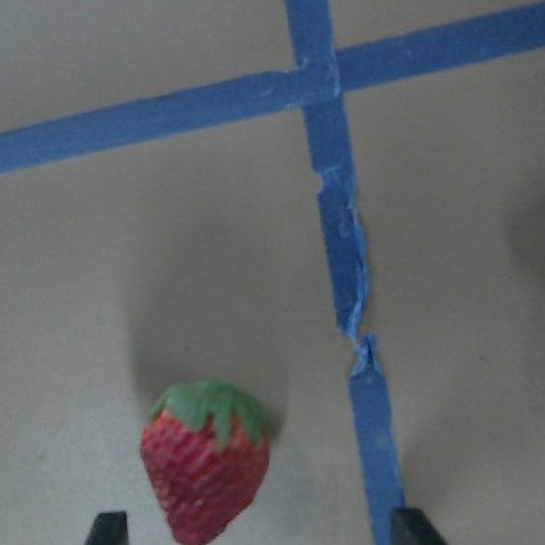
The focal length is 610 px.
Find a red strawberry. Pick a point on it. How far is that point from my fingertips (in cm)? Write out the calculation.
Where the fingertips would meet: at (257, 539), depth: about 16.0 cm
Red strawberry: at (204, 442), depth: about 15.1 cm
Ahead = object depth - fingertip depth = 15.1 - 16.0 = -0.9 cm
Right of the fingertips: about -1.4 cm
Down from the fingertips: about -2.7 cm
Total distance = sqrt(ahead^2 + right^2 + down^2) = sqrt((-0.9)^2 + (-1.4)^2 + (-2.7)^2) = 3.2 cm
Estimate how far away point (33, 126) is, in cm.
15.7
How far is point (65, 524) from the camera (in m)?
0.175
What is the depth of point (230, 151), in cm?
15.2
